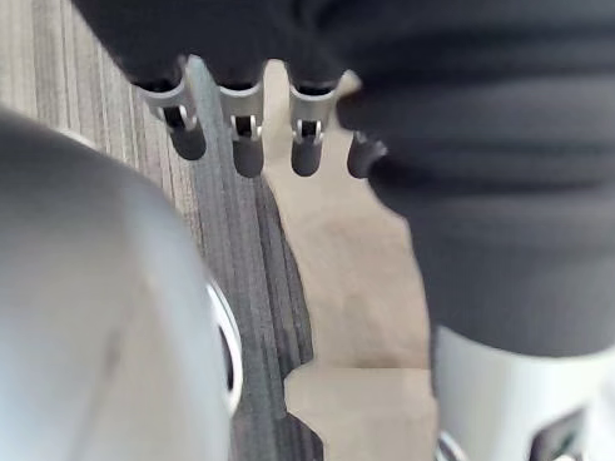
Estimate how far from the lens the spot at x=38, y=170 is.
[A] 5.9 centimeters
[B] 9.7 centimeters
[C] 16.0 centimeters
[B] 9.7 centimeters
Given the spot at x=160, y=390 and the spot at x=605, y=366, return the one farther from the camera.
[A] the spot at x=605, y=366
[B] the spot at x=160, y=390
[B] the spot at x=160, y=390
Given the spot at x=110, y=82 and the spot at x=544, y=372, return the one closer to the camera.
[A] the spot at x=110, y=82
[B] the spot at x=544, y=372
[B] the spot at x=544, y=372
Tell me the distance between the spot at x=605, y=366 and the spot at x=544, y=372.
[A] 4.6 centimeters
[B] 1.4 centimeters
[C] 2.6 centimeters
[B] 1.4 centimeters
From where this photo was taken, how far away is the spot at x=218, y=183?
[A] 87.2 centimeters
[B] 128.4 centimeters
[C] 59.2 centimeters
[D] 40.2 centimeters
[C] 59.2 centimeters
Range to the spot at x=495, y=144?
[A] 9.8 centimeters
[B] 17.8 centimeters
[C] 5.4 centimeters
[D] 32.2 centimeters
[C] 5.4 centimeters
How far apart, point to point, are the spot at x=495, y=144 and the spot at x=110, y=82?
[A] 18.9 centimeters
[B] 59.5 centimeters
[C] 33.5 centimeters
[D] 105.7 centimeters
[B] 59.5 centimeters
